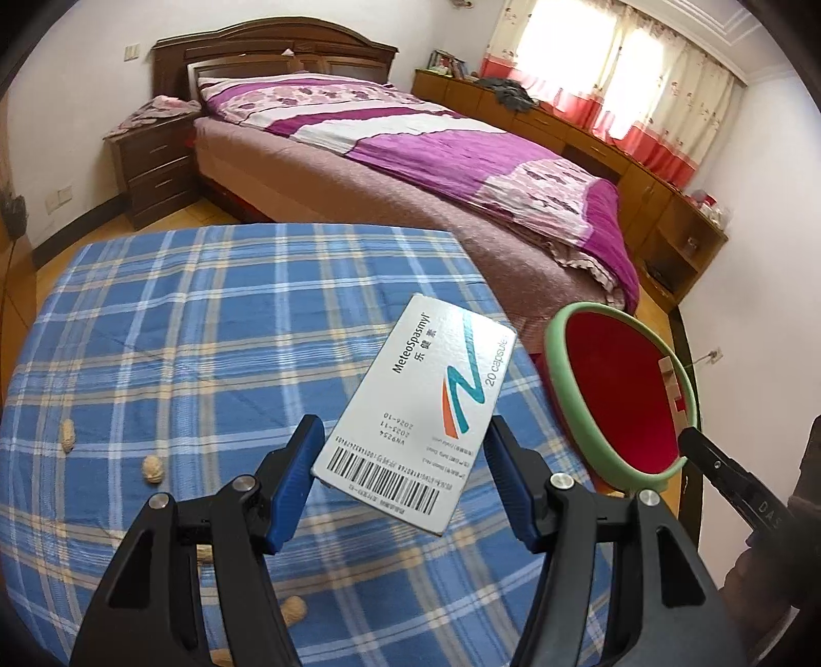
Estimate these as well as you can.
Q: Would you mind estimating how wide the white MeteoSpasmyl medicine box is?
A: around 4.9 centimetres
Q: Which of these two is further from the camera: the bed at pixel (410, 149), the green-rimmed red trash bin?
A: the bed
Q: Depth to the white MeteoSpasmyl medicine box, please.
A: around 10.7 centimetres
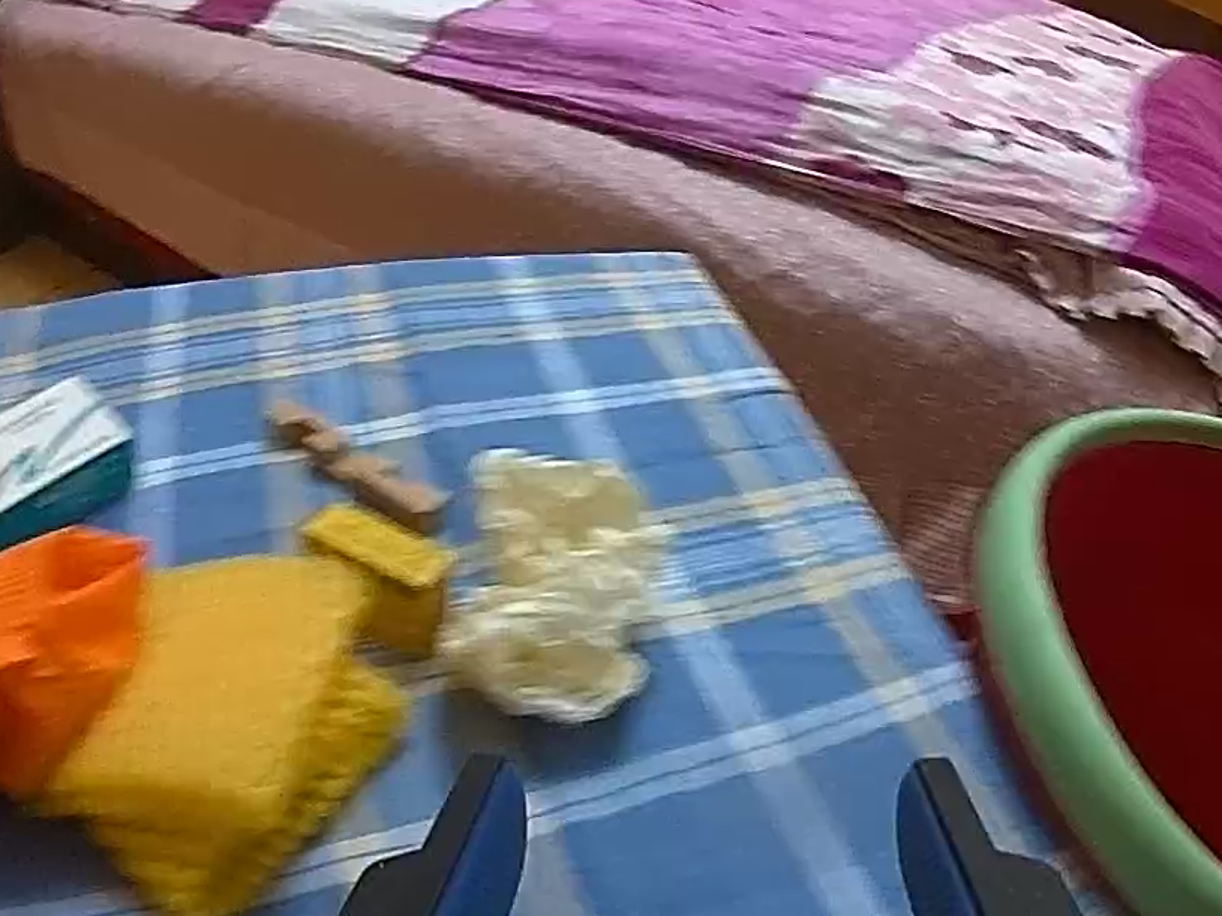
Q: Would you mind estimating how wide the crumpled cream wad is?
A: around 4.4 centimetres
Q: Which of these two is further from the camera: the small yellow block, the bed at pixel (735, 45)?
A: the bed
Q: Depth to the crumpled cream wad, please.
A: around 21.8 centimetres
